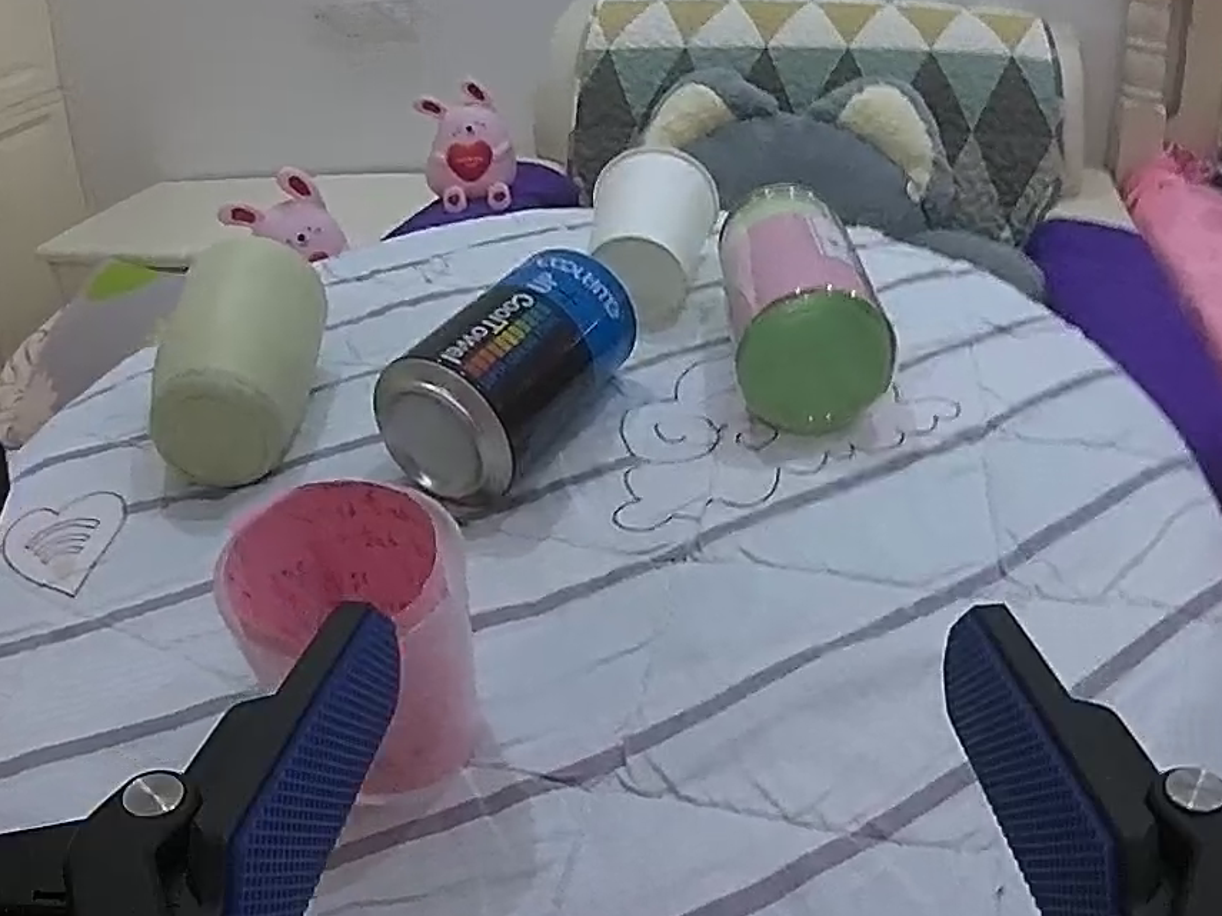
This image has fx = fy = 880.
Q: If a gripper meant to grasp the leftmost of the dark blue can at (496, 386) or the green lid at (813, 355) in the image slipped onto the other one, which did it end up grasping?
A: The green lid.
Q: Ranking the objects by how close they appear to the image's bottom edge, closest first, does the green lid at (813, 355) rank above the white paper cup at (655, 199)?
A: Yes.
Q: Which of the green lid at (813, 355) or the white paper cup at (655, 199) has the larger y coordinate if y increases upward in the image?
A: The white paper cup.
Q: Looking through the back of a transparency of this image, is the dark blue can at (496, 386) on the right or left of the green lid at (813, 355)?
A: Right.
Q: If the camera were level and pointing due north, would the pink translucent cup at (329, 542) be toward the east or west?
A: West.
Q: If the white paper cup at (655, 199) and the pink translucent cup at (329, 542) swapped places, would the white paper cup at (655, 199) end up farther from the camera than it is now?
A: No.
